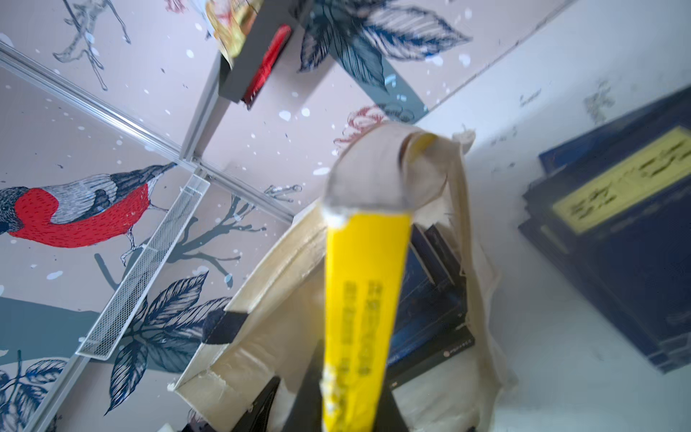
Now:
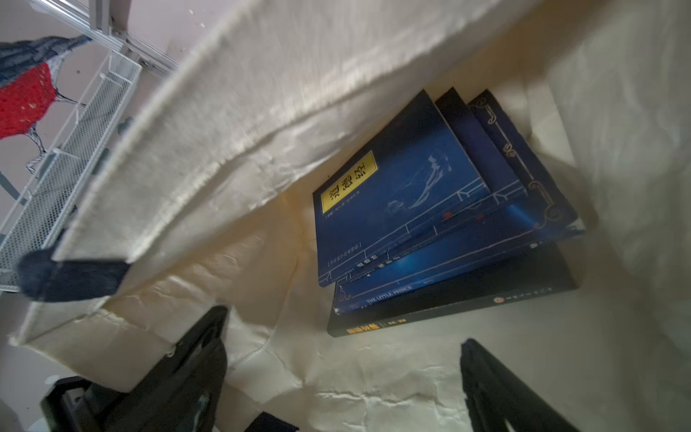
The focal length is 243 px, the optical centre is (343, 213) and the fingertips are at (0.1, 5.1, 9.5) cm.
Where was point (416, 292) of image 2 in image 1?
[403, 360]
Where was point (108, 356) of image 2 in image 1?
[218, 408]
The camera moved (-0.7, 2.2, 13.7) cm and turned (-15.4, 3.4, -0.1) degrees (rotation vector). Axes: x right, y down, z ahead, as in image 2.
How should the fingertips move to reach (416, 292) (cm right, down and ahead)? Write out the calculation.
Match in image 1: (403, 360)
Lens distortion: small
Without the rotation = (403, 360) rotated by (15.4, -3.4, 0.1) degrees = (382, 281)
Parallax in x = 382 - 416 = -34 px
Pixels from centre = 382 - 343 = 39 px
Depth = (focal length · move right - pixels from centre · move ahead) / parallax = (243 · (-0.7) - 39 · 13.7) / (-34) = (-170.1 - 534.3) / (-34) = -704.4 / (-34) = 20.7 cm
Right of the camera ≈ 6.3 cm
Down from the camera ≈ 6.3 cm
From the fingertips = (right, down, depth) - fingertips = (6.3, 6.3, 20.7) - (0.1, 5.1, 9.5) = (6.2, 1.2, 11.2) cm
Between the fingers? no
